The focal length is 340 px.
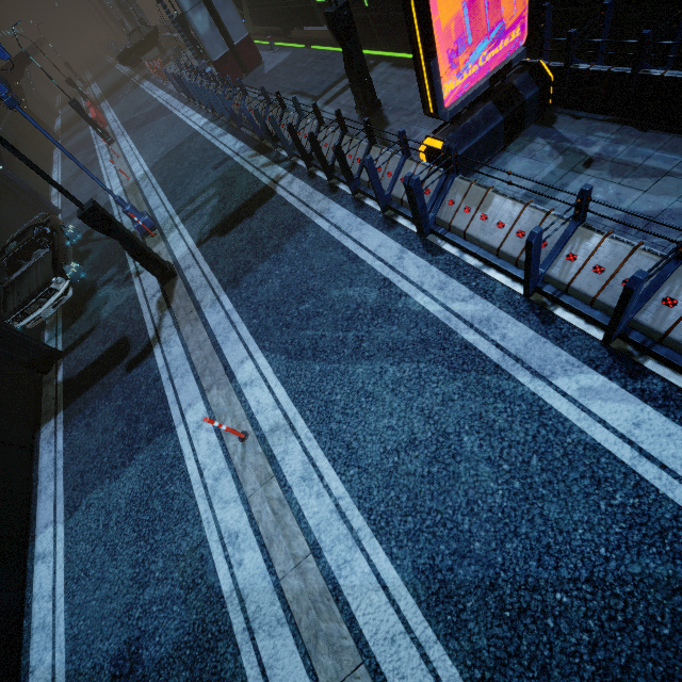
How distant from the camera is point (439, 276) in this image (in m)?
6.05

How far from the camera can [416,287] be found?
614 centimetres

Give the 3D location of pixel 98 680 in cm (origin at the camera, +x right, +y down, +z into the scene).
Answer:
(-345, 483, 485)

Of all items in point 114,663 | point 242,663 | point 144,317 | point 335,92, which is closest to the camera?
point 242,663

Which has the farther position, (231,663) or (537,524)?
(231,663)

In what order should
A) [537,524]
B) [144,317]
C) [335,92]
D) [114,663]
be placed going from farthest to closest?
1. [335,92]
2. [144,317]
3. [114,663]
4. [537,524]

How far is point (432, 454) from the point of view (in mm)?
4613

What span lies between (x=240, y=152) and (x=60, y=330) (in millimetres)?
8484

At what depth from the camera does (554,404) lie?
4336 mm

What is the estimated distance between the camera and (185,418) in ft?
22.2

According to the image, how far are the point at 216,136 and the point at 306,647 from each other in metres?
16.4

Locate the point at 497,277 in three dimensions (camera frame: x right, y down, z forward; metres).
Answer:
(2.54, -1.03, 5.55)

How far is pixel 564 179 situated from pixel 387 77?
7.61 metres

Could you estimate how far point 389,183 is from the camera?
7188 millimetres

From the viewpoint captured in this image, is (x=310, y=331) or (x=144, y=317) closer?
(x=310, y=331)

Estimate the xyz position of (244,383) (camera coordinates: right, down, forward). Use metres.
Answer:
(-1.88, 0.82, 6.64)

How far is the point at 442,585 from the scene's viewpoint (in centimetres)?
387

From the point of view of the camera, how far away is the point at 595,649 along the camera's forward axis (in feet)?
10.5

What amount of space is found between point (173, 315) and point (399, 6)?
11.0 m

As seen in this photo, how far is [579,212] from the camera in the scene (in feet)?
14.6

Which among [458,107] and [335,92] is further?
[335,92]

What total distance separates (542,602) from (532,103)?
26.5ft

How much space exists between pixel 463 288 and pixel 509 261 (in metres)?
0.80
